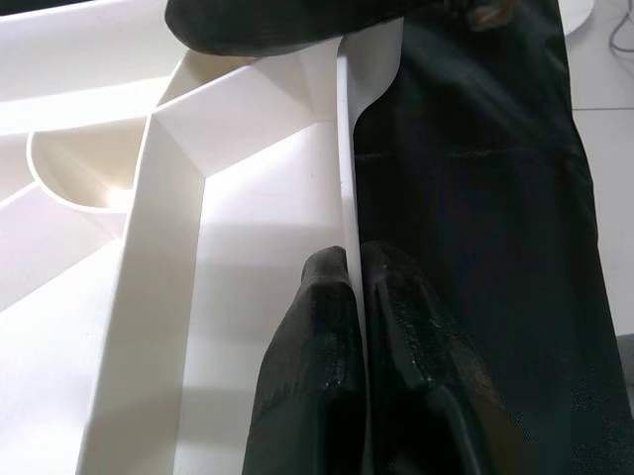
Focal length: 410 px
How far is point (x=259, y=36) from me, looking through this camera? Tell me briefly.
Estimated at 0.097 m.
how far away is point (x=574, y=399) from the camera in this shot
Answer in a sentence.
I'd estimate 0.105 m.
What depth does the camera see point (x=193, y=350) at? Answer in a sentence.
It's 0.127 m away.
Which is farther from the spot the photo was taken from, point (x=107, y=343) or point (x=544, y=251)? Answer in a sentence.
That's point (x=544, y=251).
